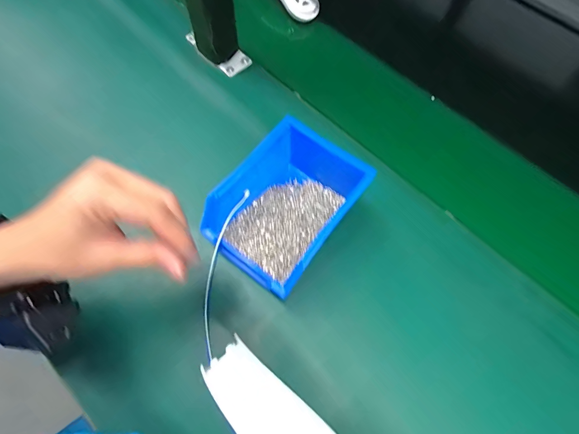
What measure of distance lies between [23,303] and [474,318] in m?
0.388

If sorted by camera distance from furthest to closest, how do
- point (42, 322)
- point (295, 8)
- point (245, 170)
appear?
1. point (295, 8)
2. point (245, 170)
3. point (42, 322)

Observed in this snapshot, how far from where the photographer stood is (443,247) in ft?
1.185

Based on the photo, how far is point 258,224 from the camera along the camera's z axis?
35.3cm

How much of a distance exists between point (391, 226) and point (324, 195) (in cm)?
8.0

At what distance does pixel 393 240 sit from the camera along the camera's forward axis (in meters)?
0.367

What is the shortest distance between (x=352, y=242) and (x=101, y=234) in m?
0.246

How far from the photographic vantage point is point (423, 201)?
1.216 feet

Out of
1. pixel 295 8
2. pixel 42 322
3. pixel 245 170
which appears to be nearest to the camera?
pixel 42 322

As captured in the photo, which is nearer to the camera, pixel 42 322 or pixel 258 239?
pixel 42 322

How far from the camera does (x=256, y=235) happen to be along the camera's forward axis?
0.346 metres

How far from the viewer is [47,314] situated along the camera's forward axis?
23.0 cm

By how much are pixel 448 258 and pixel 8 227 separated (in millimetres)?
377

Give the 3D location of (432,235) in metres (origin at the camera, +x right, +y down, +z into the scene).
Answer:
(0.154, 0.020, 0.365)

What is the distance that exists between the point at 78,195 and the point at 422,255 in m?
0.316

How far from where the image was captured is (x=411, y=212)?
0.371m

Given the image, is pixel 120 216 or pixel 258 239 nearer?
pixel 120 216

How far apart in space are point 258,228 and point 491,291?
247mm

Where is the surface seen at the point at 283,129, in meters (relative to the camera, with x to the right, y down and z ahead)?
(-0.006, -0.087, 0.337)

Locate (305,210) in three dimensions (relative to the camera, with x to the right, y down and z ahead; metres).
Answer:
(0.017, -0.007, 0.367)

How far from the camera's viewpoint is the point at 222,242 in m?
0.324

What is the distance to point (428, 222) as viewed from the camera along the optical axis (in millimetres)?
368

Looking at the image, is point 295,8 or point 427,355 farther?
point 295,8
